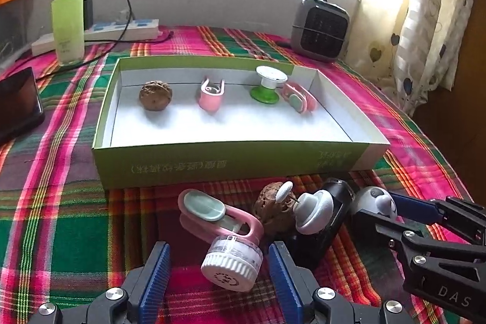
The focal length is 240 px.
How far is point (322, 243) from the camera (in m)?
0.124
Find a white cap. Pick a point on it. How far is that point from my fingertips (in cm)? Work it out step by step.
Where the fingertips would meet: pixel (219, 248), depth ≈ 13.1 cm
White cap: pixel (233, 261), depth ≈ 10.2 cm
Forward = object depth - fingertip depth = 10.2 - 13.1 = -2.9 cm
Right of the fingertips ≈ 0.6 cm
Down from the fingertips ≈ -0.2 cm
Distance = √(forward² + right² + down²) = √((-2.9)² + 0.6² + (-0.2)²) = 3.0 cm
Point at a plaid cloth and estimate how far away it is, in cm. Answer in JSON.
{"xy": [16, 228], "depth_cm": 11.4}
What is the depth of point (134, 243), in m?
0.127
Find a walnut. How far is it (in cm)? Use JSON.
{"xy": [156, 93], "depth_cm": 19.1}
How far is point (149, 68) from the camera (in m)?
0.219
